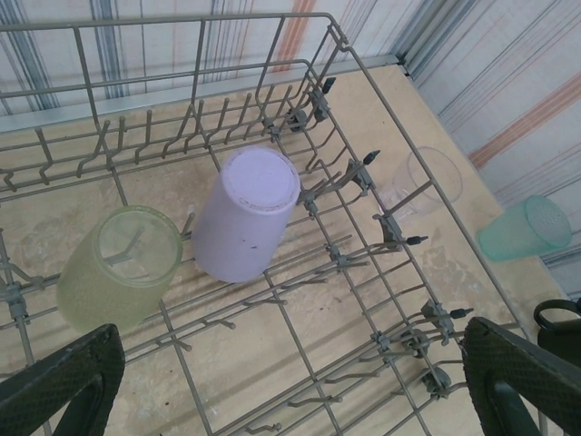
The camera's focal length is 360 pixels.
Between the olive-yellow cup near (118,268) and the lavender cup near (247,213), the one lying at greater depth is the lavender cup.
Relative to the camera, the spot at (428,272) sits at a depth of 49.2 centimeters.
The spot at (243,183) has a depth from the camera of 25.7 centimeters.
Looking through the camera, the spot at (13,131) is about 40.8 centimeters away.
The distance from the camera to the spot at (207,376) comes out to 35.1 centimeters.
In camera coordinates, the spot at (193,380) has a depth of 34.6 centimeters.
